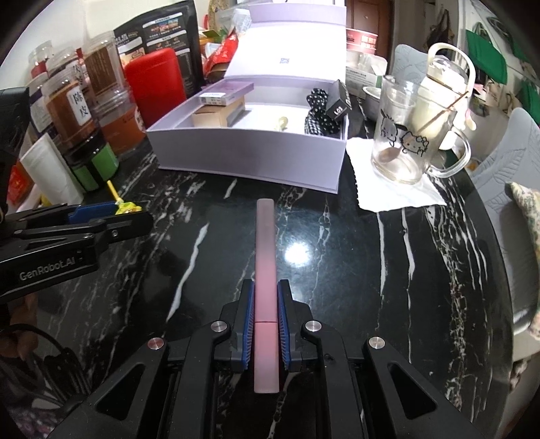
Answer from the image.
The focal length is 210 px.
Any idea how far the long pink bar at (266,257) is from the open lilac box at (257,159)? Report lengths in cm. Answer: 10.8 centimetres
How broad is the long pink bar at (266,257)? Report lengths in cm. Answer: Maybe 1.2 centimetres.
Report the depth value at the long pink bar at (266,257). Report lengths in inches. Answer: 4.9 inches.
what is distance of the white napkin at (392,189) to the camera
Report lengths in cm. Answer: That's 19.1 centimetres.
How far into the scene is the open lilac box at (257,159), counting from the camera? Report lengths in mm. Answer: It's roughly 191 millimetres from the lens.
